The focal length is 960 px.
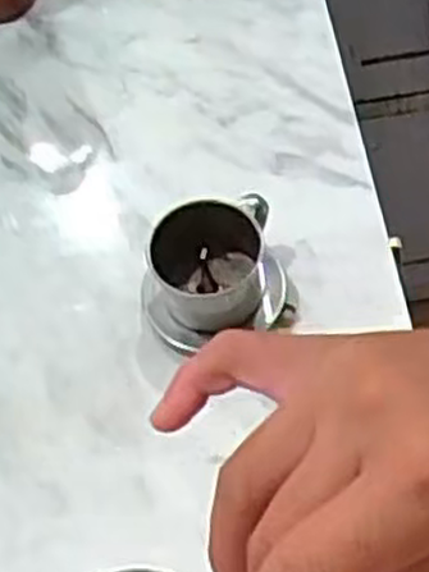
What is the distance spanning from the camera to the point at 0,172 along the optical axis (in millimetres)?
743

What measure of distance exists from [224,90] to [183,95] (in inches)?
1.30

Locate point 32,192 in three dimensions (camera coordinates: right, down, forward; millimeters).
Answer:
(-134, -70, 723)

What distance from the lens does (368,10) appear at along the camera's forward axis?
105.6 cm

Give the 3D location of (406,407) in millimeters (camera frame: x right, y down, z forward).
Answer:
(51, 32, 252)

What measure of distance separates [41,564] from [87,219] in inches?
9.93

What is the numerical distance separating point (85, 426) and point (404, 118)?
28.26 inches

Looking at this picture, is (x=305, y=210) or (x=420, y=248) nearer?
(x=305, y=210)

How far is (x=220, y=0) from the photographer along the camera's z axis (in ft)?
2.711

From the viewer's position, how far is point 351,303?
64.3 cm

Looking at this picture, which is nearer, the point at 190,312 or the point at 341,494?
the point at 341,494

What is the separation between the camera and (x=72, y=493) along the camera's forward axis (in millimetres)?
589

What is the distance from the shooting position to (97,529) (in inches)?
22.48

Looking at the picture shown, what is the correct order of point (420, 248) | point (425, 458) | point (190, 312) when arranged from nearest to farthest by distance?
point (425, 458), point (190, 312), point (420, 248)

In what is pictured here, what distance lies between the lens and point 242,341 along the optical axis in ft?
0.991

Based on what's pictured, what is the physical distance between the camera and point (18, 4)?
2.778ft

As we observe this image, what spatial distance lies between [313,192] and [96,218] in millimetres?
159

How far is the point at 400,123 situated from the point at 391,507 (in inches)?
39.58

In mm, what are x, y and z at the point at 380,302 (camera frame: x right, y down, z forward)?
(112, 11, 642)

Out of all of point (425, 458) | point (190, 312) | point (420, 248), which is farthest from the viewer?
point (420, 248)

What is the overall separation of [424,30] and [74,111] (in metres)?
0.499

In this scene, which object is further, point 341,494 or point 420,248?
point 420,248

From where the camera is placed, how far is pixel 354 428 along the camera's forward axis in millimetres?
251
